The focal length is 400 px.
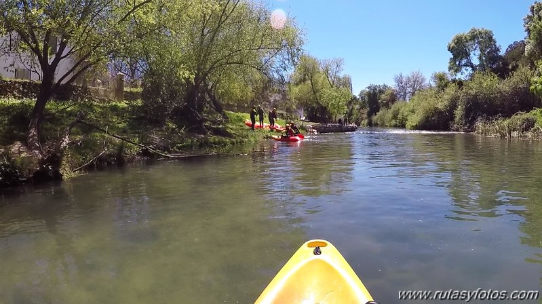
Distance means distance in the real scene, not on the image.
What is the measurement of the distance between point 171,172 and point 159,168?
3.56ft

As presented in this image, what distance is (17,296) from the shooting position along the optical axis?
14.5 ft

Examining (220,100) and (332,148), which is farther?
(220,100)

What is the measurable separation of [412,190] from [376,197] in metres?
1.26

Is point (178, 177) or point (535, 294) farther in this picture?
point (178, 177)

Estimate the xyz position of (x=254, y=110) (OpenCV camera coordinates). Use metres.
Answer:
(-1.26, -3.05, 29.39)

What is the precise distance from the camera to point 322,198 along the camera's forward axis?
876 centimetres

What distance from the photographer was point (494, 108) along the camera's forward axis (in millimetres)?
39438

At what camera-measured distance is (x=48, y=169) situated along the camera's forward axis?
37.1ft

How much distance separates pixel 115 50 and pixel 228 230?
9.77m

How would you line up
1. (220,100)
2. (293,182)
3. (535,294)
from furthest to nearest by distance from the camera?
(220,100) → (293,182) → (535,294)

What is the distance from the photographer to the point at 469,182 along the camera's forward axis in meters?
10.2

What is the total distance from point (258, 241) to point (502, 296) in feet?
10.6

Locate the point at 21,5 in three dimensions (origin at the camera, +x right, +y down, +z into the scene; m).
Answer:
(-7.15, -4.21, 11.34)

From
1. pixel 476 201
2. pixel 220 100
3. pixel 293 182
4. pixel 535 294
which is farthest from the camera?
pixel 220 100

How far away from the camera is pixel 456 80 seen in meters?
54.2

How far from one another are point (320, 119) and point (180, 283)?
2185 inches

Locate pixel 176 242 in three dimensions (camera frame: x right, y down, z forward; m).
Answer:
(-1.46, 1.39, 6.07)

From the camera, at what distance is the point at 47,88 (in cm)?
1316

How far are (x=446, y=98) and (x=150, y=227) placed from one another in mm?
46236

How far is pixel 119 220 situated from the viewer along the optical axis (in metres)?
7.40

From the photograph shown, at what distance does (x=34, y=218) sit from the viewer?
7699 millimetres

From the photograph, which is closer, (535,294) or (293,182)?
(535,294)
